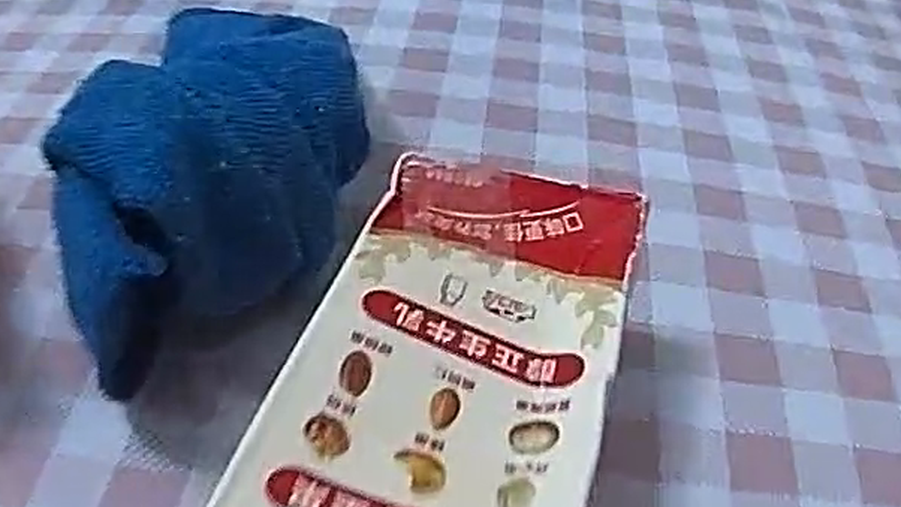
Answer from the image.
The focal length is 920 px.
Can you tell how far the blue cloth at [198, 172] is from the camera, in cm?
16.0cm.
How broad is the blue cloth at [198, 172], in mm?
56mm.
